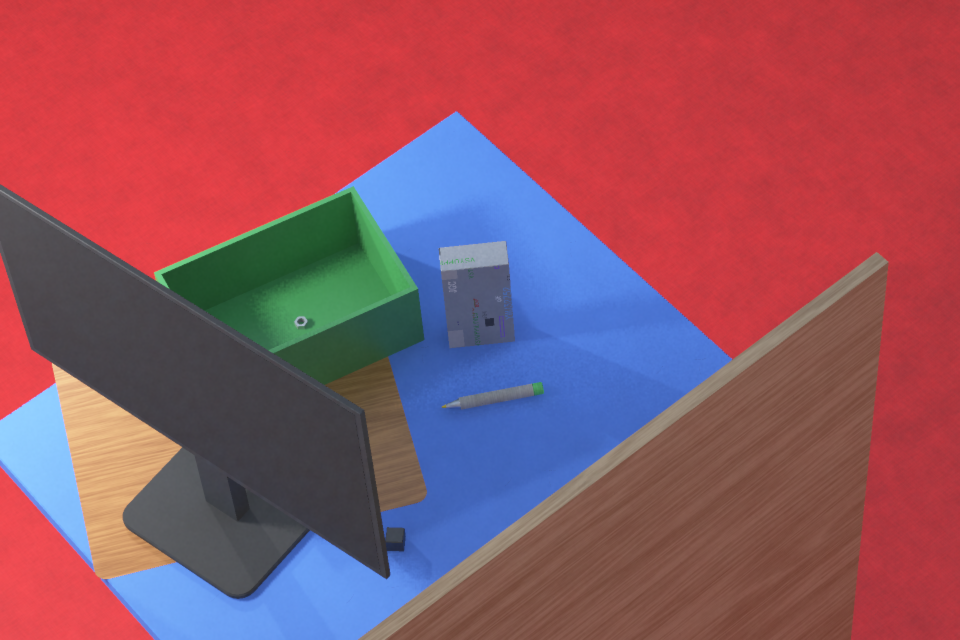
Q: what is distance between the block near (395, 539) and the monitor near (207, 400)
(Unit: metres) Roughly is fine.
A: About 0.4 m.
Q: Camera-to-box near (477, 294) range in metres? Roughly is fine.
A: About 3.9 m.
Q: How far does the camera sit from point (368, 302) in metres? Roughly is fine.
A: About 4.0 m.
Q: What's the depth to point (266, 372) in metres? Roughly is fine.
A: About 3.4 m.
